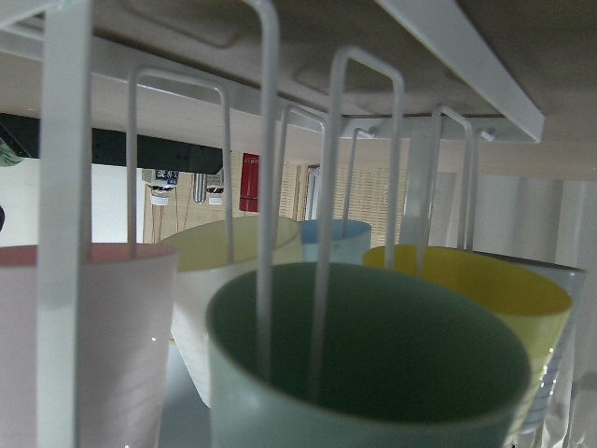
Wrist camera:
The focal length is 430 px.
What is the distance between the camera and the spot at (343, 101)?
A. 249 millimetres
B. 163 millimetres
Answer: A. 249 millimetres
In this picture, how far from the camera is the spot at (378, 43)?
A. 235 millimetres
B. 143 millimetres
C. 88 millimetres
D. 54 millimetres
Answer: B. 143 millimetres
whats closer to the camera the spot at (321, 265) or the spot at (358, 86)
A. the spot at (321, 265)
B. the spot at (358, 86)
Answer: A. the spot at (321, 265)
